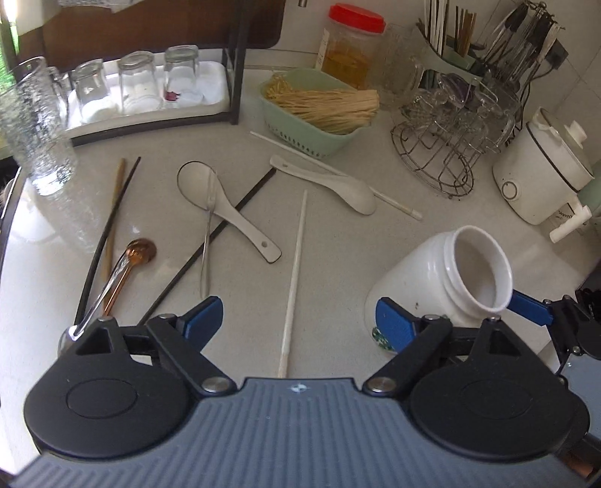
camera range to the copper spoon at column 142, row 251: 0.247 m
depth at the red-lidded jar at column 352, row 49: 0.374 m
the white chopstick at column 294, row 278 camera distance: 0.274 m
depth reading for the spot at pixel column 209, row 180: 0.286 m
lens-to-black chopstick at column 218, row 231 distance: 0.279 m
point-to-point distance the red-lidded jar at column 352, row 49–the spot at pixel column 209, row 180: 0.314 m
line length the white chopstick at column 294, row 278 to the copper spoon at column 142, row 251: 0.155 m
